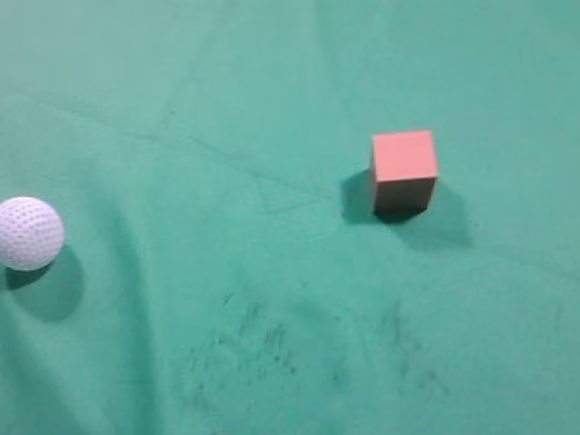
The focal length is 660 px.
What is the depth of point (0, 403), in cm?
35.0
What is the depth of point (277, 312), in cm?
35.6
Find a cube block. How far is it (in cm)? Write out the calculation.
Position in the image: (402, 156)
Edge pixels: (402, 133), (406, 215)
Span in the image = sqrt((406 - 402)^2 + (215 - 133)^2) = 82 px
True span: about 4.6 cm
Depth = focal length * true span / span in the image = 660 * 4.6 / 82 = 37.0 cm
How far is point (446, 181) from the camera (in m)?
0.380
